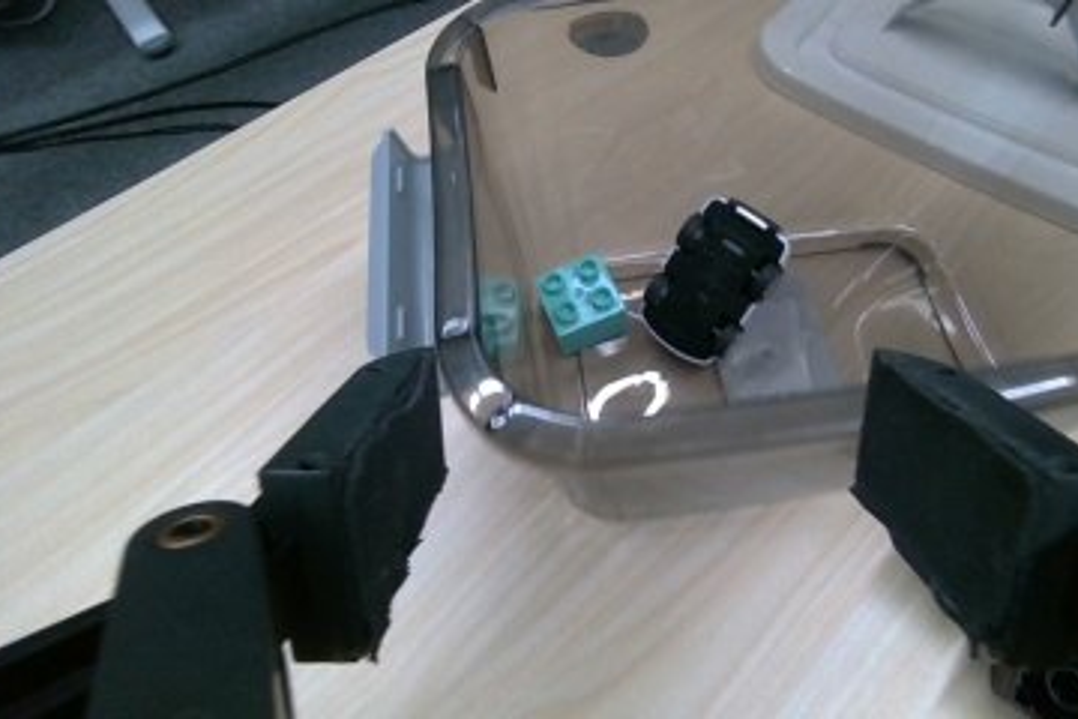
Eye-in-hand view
* **depth of the teal brick:** 28.0cm.
* **car (x, y):** (717, 277)
